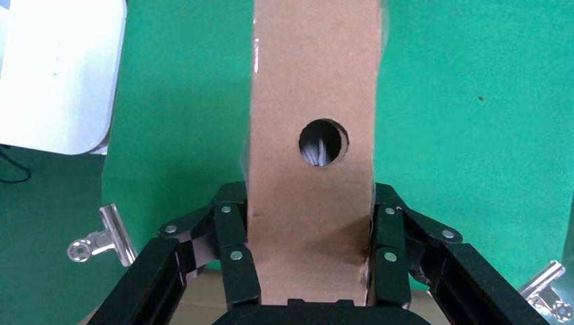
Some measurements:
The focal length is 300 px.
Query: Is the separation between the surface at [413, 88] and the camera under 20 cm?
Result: nope
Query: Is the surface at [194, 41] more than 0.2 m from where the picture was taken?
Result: yep
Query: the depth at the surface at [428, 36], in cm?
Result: It's about 34.2 cm away.
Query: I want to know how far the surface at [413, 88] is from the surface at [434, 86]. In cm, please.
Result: Best guess: 2.5 cm.
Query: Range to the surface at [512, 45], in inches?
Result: The camera is 13.4 in from the surface at [512, 45].
